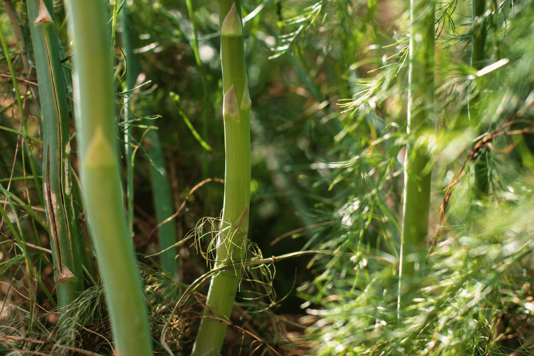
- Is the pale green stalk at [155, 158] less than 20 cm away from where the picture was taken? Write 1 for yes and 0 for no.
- 0
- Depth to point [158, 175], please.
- Roughly 31.3 cm
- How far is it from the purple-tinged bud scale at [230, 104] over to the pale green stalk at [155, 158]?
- Roughly 14.4 cm
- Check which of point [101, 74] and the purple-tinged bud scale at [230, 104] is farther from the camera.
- The purple-tinged bud scale at [230, 104]
